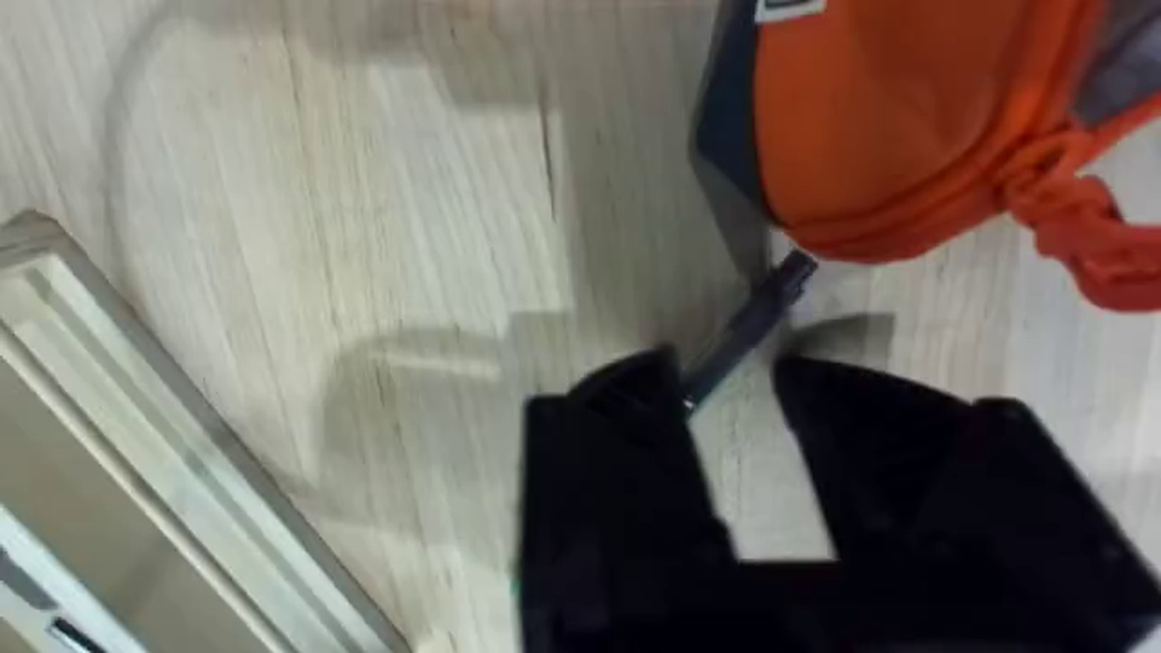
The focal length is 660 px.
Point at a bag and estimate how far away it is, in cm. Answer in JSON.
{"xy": [926, 135], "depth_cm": 11.9}
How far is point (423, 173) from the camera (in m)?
0.189
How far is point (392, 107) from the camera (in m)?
0.184
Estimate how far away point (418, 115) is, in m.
0.185
